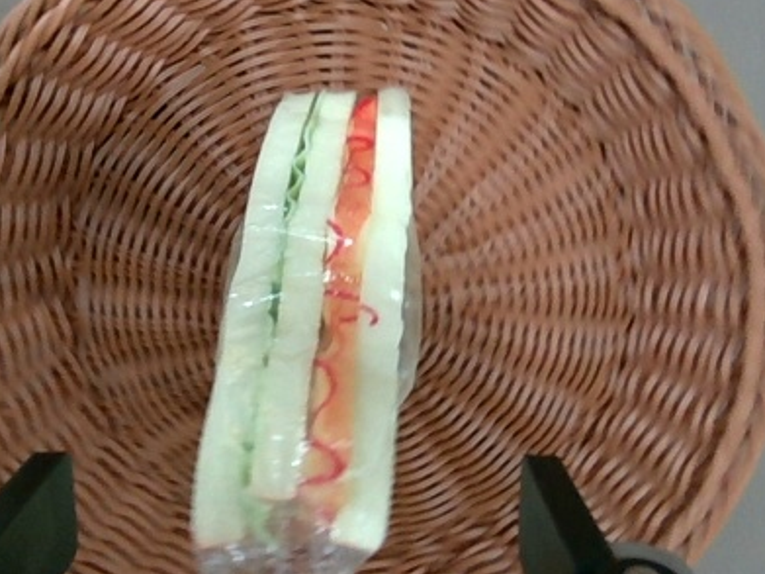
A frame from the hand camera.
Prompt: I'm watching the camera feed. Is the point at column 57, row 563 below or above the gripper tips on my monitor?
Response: Below.

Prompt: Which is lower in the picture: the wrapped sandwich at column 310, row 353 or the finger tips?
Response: The finger tips.

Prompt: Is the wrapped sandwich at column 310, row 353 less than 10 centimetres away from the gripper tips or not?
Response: Yes.

